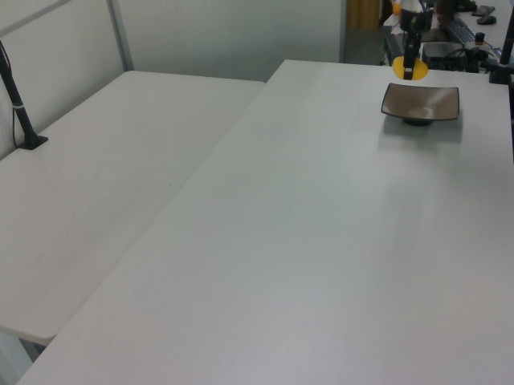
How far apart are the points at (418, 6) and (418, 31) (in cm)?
6.5
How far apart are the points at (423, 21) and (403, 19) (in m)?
0.05
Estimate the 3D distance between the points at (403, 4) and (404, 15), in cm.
3.0
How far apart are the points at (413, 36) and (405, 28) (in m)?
0.03
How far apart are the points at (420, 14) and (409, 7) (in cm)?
4.1
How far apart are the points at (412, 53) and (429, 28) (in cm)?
7.4
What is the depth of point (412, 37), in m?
1.22
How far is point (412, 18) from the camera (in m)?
1.19
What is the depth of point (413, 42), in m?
1.22
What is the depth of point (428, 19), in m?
1.20
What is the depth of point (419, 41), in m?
1.24
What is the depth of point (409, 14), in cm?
119.6
